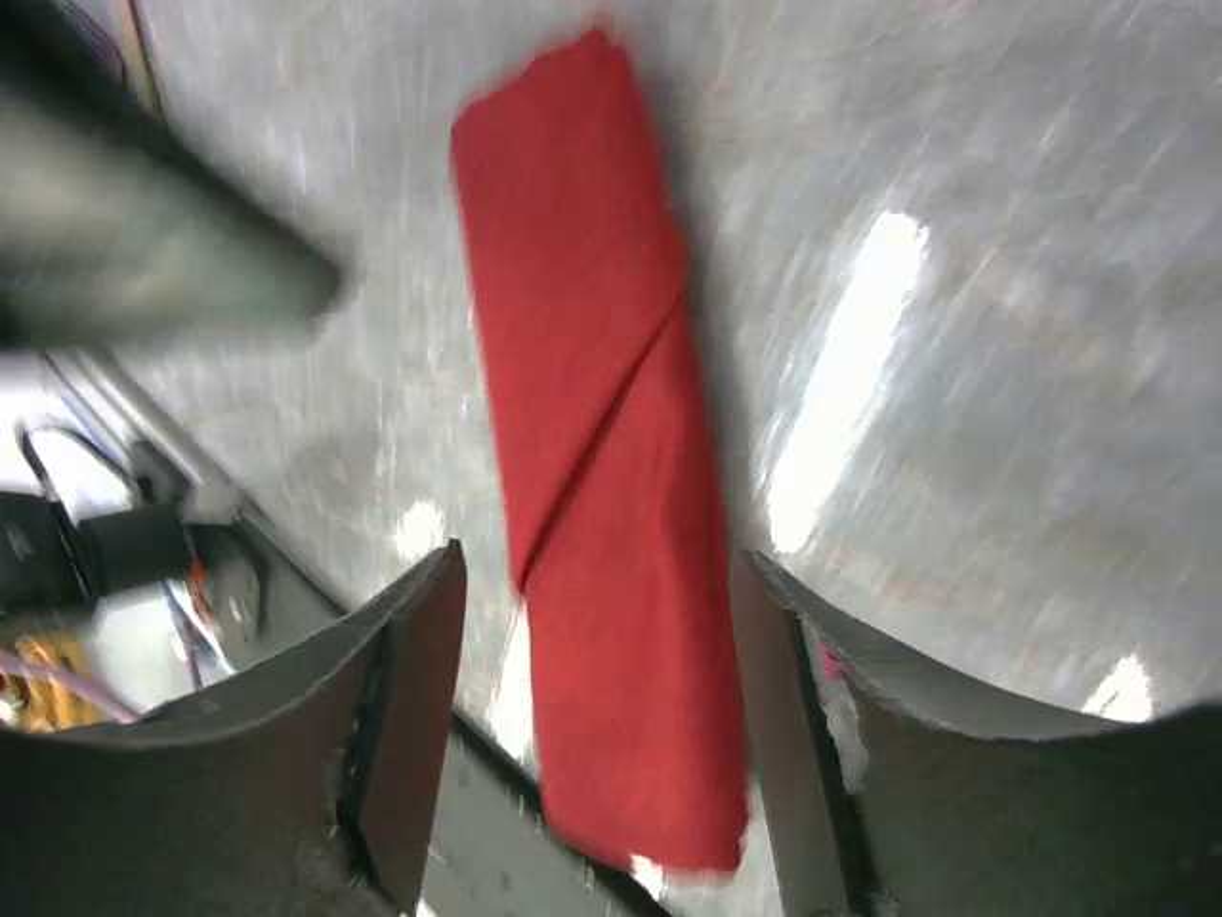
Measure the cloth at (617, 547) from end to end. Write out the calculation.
Real span ≈ 26.2 cm
Edge pixels: (547, 53), (663, 866)
Span in the image = √((663 - 547)² + (866 - 53)²) = 821 px
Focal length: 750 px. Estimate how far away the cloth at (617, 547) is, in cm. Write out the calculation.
Distance from the camera = focal length · real span / span in the image = 750 · 26.2 / 821 = 23.9 cm
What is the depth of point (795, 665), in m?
0.098
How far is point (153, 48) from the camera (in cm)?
44.4
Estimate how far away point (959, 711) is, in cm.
7.0
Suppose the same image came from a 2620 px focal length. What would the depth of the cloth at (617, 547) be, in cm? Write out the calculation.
Distance from the camera = focal length · real span / span in the image = 2620 · 26.2 / 821 = 83.6 cm
